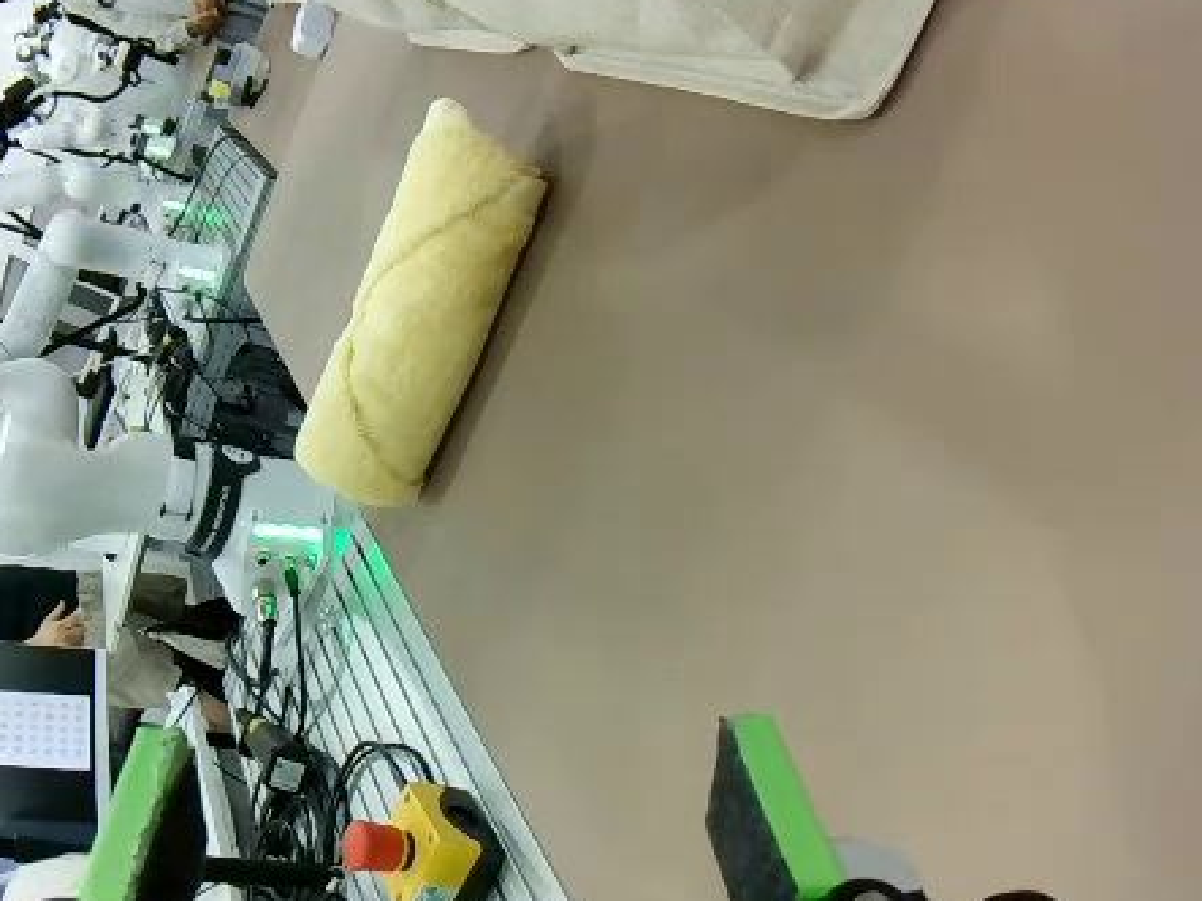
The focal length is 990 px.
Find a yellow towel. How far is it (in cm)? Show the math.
Location: (413, 310)
Endpoints: (349, 498), (493, 137)
Span in the image = sqrt((493 - 349)^2 + (498 - 137)^2) = 389 px
Physical span: about 21.8 cm
Distance from the camera = focal length * physical span / span in the image = 990 * 21.8 / 389 = 55.5 cm
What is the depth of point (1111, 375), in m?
0.228
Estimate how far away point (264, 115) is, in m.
2.307
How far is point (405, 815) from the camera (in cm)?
70.8
